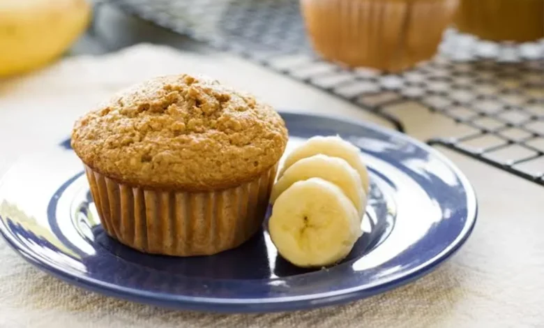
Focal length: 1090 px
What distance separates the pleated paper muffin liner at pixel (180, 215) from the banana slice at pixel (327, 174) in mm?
52 mm
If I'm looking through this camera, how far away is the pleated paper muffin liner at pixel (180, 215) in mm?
370 mm
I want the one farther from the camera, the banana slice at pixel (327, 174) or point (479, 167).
point (479, 167)
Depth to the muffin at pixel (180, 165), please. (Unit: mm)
359 mm
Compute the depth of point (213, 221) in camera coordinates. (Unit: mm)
374 mm
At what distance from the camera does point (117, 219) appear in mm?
376 mm
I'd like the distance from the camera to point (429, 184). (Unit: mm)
407 mm
